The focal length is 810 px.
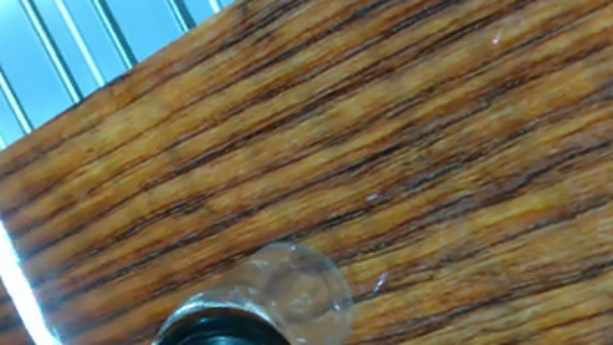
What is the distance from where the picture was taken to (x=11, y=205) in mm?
473

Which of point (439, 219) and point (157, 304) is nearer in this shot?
point (439, 219)

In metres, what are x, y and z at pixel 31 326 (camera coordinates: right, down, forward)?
(-0.168, 0.093, 0.483)

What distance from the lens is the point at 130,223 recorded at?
1.469 ft

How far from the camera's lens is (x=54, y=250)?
1.535 feet

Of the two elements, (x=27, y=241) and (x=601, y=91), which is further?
(x=27, y=241)

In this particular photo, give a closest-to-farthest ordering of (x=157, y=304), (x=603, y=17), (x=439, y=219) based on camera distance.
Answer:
(x=603, y=17) < (x=439, y=219) < (x=157, y=304)

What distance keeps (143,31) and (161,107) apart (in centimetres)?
4.0

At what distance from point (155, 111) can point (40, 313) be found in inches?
5.94

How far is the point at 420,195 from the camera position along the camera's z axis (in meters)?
0.392

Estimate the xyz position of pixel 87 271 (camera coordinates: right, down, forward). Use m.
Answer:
(-0.127, 0.057, 0.463)

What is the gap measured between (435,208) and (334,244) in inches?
2.13

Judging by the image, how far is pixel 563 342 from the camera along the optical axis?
383mm

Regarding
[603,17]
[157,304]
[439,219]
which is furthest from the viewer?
[157,304]

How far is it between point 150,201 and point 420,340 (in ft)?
0.529

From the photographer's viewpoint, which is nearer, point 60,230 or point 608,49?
point 608,49

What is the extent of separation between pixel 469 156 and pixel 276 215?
10.1cm

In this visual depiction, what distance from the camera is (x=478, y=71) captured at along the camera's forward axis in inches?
14.75

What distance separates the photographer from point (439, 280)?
1.301 feet

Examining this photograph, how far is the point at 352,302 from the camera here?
41.2 cm

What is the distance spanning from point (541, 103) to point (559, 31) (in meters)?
0.031

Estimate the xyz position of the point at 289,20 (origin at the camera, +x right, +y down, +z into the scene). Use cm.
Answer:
(-0.8, -7.3, 39.9)

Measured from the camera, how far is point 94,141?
44.6 centimetres
